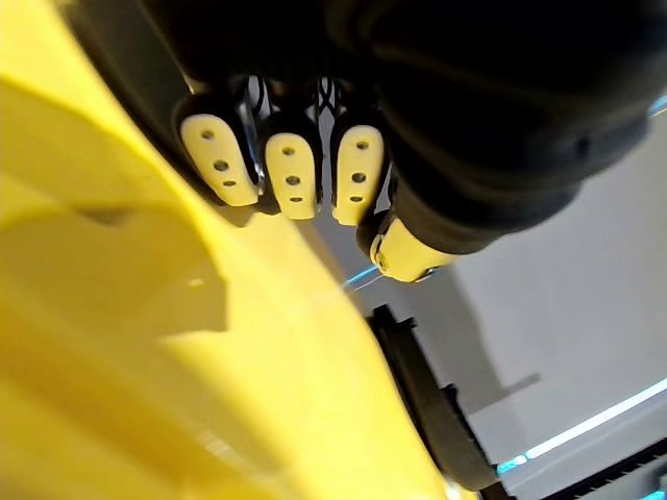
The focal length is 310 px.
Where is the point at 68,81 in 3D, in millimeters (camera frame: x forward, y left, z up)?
(113, 99, 64)

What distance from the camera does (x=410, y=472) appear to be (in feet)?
0.611

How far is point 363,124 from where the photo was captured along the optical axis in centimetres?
7.2

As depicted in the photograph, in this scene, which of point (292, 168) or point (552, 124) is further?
point (292, 168)

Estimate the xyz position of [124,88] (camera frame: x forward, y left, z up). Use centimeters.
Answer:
(11.4, 7.9, 6.2)

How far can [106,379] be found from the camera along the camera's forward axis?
0.042 m

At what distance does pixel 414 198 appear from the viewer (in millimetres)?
64

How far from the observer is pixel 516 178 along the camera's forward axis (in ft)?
0.183

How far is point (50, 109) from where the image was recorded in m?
0.098

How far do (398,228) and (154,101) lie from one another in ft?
0.305

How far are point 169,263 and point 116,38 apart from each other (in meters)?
0.105

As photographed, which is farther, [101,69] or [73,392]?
[101,69]

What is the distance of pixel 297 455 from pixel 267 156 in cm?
6.6

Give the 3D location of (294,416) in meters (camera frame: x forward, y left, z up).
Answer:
(0.077, 0.012, -0.039)

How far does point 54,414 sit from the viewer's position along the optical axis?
0.036m

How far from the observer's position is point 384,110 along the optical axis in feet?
0.200

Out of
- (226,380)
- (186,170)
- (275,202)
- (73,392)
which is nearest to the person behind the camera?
(73,392)

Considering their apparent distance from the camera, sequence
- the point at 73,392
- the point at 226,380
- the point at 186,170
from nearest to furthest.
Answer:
1. the point at 73,392
2. the point at 226,380
3. the point at 186,170

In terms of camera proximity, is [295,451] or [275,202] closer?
[295,451]

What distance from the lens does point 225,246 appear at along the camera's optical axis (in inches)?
4.15

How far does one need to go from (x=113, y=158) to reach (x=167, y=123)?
0.052 m

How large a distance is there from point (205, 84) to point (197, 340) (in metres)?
0.054

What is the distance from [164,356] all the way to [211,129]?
4.4 cm
